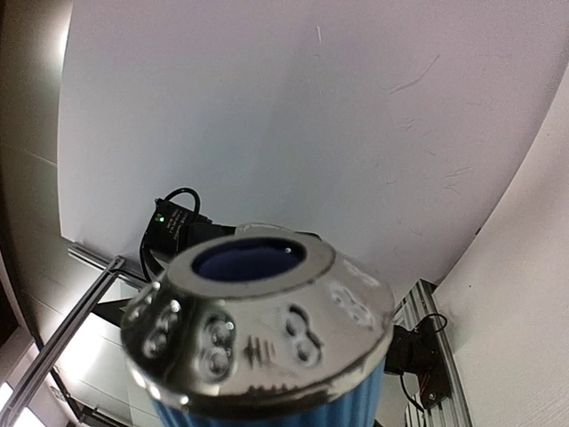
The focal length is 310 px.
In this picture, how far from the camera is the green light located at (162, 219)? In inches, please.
Approximately 10.3 in
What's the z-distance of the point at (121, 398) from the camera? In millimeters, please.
Approximately 2216 mm
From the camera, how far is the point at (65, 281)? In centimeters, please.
Approximately 142.7 cm
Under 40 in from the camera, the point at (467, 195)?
Yes
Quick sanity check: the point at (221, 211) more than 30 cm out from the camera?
Yes
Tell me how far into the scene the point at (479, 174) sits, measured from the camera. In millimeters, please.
Approximately 515 mm
